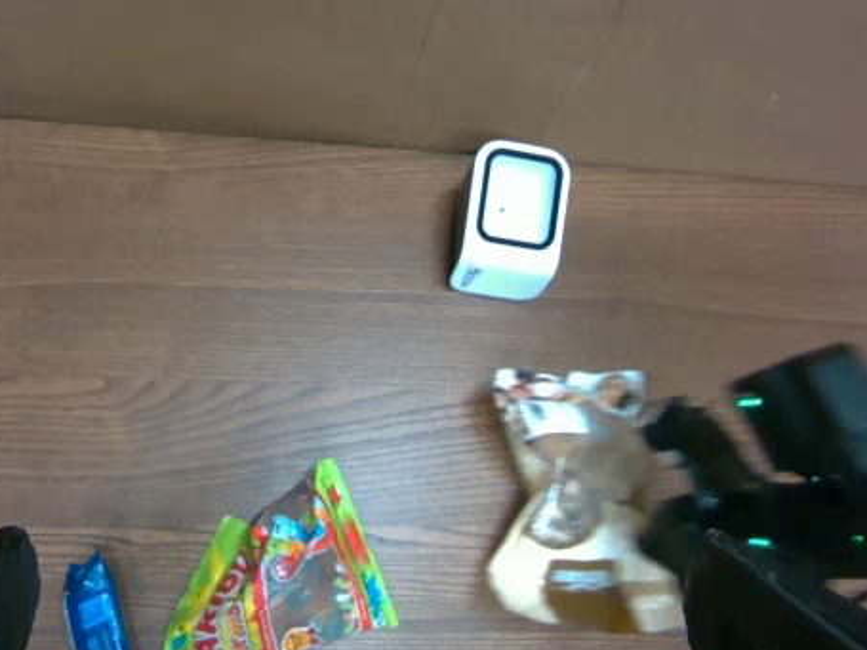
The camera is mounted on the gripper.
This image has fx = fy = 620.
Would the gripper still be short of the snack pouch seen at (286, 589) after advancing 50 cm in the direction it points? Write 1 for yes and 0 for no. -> 0
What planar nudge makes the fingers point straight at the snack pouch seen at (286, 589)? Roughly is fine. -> Go 5 cm to the left and 28 cm down.
